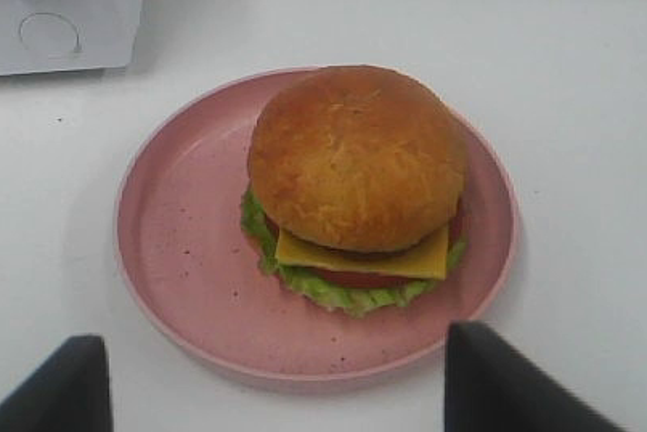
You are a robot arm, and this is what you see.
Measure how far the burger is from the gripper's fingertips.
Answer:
approx. 224 mm
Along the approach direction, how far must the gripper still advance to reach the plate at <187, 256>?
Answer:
approx. 282 mm
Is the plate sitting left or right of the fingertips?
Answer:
left
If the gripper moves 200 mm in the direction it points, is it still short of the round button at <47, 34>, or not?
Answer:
yep
